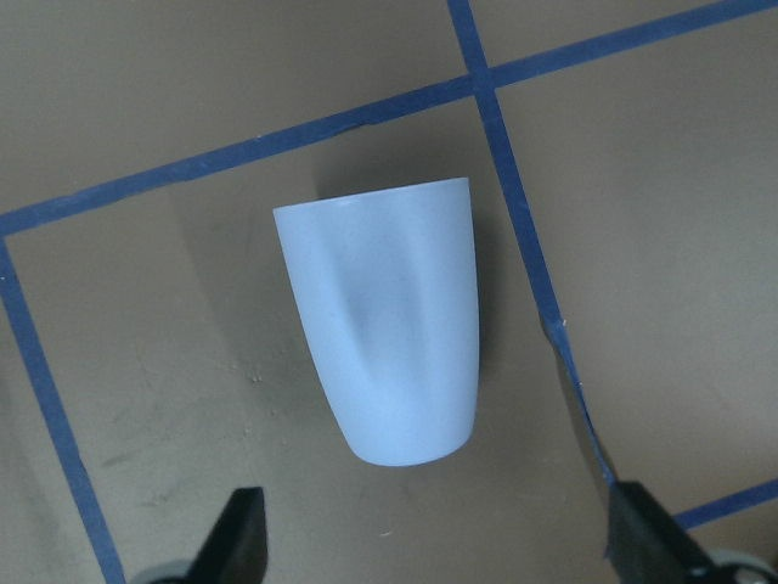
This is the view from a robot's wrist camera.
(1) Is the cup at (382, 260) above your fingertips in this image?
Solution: Yes.
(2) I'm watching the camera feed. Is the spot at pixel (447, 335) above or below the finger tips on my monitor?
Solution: The spot at pixel (447, 335) appears above the finger tips in the 2D image.
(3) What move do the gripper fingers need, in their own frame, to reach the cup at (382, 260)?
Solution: Reaching the cup at (382, 260) means the fingers travel 0.02 meters to the left, 0.07 meters up and 0.04 meters forward.
